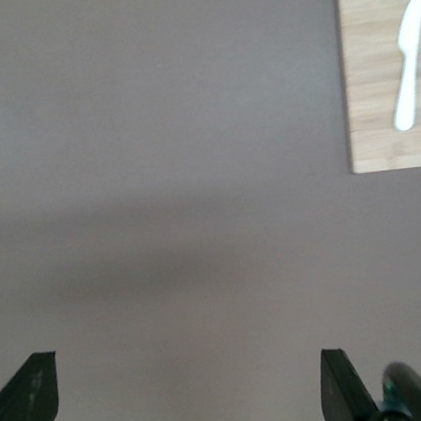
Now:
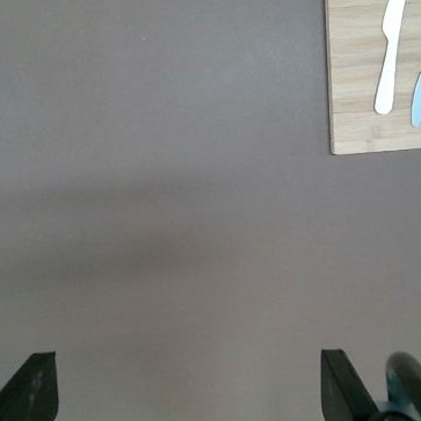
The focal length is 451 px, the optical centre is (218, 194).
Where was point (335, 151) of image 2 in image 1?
[356, 170]
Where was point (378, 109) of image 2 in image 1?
[399, 126]
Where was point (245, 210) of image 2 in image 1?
[265, 232]
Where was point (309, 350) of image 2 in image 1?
hidden
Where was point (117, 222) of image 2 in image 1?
[138, 247]
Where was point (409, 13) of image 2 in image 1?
out of view
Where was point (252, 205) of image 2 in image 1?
[272, 227]
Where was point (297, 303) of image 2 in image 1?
[322, 326]
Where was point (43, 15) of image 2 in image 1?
[62, 48]
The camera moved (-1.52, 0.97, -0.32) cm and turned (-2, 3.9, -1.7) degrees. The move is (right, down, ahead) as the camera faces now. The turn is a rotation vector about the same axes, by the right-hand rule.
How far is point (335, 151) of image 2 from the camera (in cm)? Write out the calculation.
Same point in image 1: (356, 170)
Lens distortion: small
With the camera's turn undone = (356, 170) rotated by (2, -3.9, 1.7) degrees = (324, 158)
Parallax in x = 324 - 335 = -11 px
Pixels from centre = 324 - 218 = 106 px
Depth = (focal length × move right - pixels from centre × move ahead) / parallax = (451 × (-1.52) - 106 × (-0.32)) / (-11) = (-685.52 - (-33.92)) / (-11) = -651.6 / (-11) = 59.2 cm
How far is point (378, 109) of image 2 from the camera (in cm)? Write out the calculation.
Same point in image 1: (399, 126)
Lens distortion: small
With the camera's turn undone = (399, 126) rotated by (2, -3.9, 1.7) degrees = (367, 117)
Parallax in x = 367 - 378 = -11 px
Pixels from centre = 367 - 218 = 149 px
Depth = (focal length × move right - pixels from centre × move ahead) / parallax = (451 × (-1.52) - 149 × (-0.32)) / (-11) = (-685.52 - (-47.68)) / (-11) = -637.84 / (-11) = 58.0 cm
